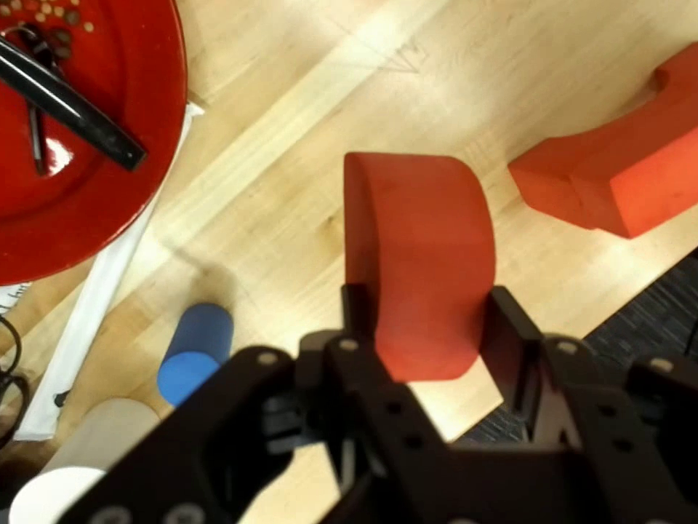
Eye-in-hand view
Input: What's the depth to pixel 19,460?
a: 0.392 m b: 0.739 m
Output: a
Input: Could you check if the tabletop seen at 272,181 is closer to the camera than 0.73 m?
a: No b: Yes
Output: b
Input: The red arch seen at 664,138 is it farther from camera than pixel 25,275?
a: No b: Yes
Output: a
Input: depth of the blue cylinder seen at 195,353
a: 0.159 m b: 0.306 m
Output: b
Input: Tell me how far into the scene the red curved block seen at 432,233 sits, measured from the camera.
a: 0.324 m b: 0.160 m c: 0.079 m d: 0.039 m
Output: b
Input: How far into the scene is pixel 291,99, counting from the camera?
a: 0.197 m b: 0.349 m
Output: b
